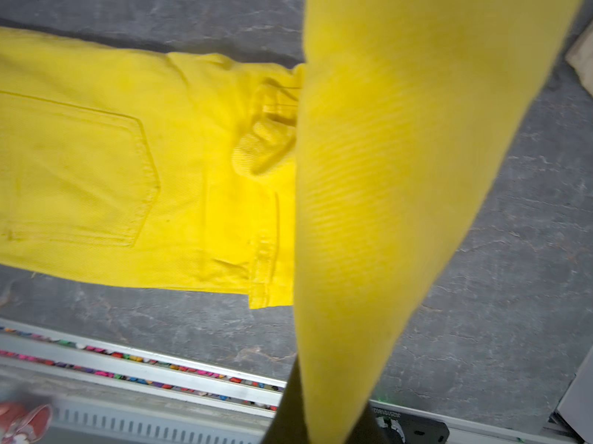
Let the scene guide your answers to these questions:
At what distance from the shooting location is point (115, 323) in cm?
30.4

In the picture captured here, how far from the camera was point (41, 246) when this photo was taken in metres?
0.270

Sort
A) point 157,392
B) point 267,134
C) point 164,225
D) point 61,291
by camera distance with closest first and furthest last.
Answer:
1. point 267,134
2. point 164,225
3. point 61,291
4. point 157,392

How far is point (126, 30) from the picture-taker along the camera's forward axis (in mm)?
235

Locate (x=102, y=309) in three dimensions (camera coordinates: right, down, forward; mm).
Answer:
(-214, 90, 300)

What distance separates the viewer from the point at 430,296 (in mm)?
292

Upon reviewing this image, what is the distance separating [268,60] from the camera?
238mm

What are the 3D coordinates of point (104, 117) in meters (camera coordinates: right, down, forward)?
(-0.174, -0.089, 0.243)

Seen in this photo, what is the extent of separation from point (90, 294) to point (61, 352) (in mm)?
81

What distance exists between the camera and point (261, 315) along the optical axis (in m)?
0.300

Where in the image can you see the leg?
(386, 153)

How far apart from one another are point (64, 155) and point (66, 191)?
32 mm

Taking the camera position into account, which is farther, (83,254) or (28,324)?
(28,324)

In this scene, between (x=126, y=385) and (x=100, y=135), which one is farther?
(x=126, y=385)

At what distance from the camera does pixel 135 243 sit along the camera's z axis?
0.268 meters

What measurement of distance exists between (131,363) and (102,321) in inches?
2.29

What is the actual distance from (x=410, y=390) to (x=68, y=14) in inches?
20.75

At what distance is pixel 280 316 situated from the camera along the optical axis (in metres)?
0.301
